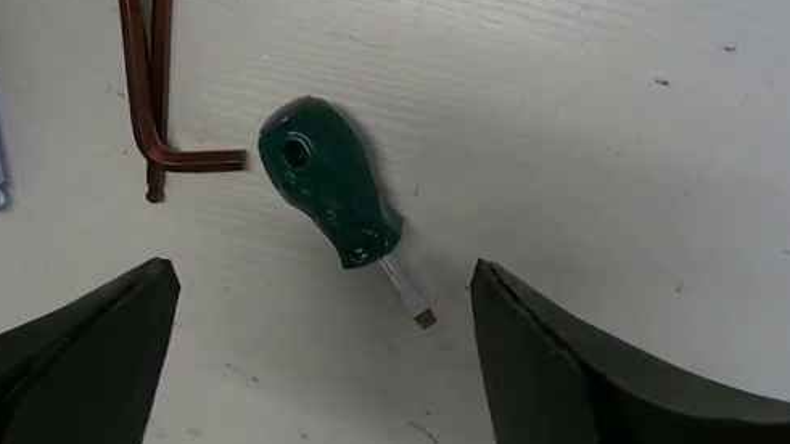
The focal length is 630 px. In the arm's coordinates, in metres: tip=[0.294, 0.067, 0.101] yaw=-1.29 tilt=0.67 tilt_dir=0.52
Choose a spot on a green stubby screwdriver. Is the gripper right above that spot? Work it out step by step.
Green stubby screwdriver: at (314, 156)
Going straight down, the gripper lands at: (367, 210)
Offset right in the image ~ -0.016 m
Offset up in the image ~ 0.019 m
Image right, in the arm's axes = (cos(yaw), sin(yaw)) = (cos(-1.29), sin(-1.29)) = (0.277, -0.961)
Image up, in the arm's axes = (-sin(yaw), cos(yaw)) = (0.961, 0.277)
Move = offset right * image right + offset up * image up = -0.016 * (0.277, -0.961) + 0.019 * (0.961, 0.277) = (0.014, 0.021) m
New position = tip + move = (0.294, 0.067) + (0.014, 0.021) = (0.308, 0.088) m
Distance to move = sqrt(0.014**2 + 0.021**2) = 0.025 m
Lined up (within 0.02 m)? 0.025 >= 0.02, so no
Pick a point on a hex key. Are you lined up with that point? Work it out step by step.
Hex key: at (147, 76)
Going straight down, the gripper lands at: (367, 210)
Offset right in the image ~ -0.083 m
Offset up in the image ~ 0.043 m
Image right, in the arm's axes = (cos(yaw), sin(yaw)) = (cos(-1.29), sin(-1.29)) = (0.277, -0.961)
Image up, in the arm's axes = (-sin(yaw), cos(yaw)) = (0.961, 0.277)
Move = offset right * image right + offset up * image up = -0.083 * (0.277, -0.961) + 0.043 * (0.961, 0.277) = (0.018, 0.092) m
New position = tip + move = (0.294, 0.067) + (0.018, 0.092) = (0.312, 0.159) m
Distance to move = sqrt(0.018**2 + 0.092**2) = 0.094 m
Lined up (within 0.02 m)? 0.094 >= 0.02, so no
